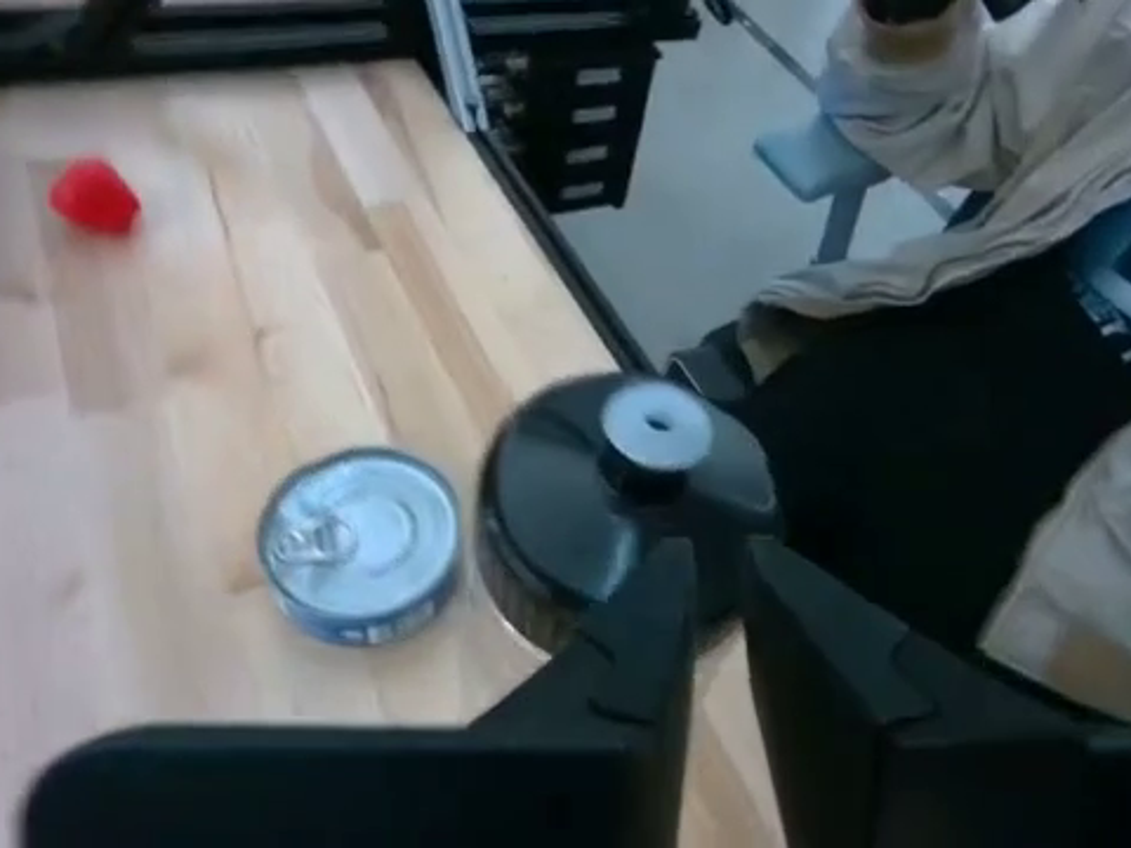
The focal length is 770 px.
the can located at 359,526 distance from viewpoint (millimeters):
333
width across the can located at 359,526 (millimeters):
83
